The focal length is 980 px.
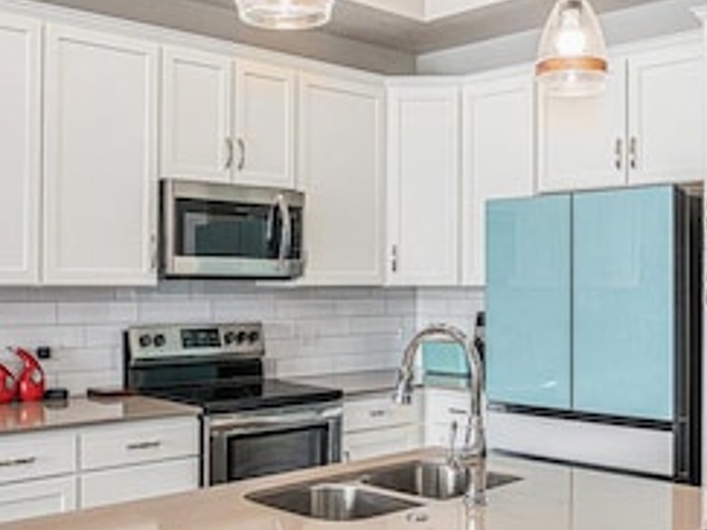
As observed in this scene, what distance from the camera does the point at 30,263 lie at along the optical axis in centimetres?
357

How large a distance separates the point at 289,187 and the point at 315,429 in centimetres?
109

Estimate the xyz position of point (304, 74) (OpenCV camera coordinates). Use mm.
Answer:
(-226, -855, 4478)

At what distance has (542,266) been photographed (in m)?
4.04

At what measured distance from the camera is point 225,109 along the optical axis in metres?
4.16

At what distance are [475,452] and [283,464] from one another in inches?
72.5

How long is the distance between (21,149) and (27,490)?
1219 millimetres

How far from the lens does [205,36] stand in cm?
447

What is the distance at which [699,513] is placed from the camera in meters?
2.18

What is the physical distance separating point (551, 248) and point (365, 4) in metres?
1.41

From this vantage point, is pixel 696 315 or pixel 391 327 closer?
pixel 696 315

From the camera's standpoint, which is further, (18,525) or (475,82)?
(475,82)

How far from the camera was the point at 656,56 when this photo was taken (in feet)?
13.3

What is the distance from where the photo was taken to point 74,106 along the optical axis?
145 inches

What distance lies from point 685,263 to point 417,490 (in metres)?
1.76

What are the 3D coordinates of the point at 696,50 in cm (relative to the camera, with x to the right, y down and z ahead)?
(134, -83, 393)

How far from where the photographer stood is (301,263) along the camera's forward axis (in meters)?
4.38

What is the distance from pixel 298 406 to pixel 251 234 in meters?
0.76

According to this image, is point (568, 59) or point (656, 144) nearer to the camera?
point (568, 59)

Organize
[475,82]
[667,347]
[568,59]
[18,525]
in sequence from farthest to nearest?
[475,82] > [667,347] > [568,59] > [18,525]

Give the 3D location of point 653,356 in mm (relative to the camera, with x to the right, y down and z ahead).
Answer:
(1125, 349, 3706)

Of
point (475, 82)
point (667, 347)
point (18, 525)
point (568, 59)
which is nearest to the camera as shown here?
point (18, 525)

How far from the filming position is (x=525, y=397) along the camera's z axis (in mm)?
4103
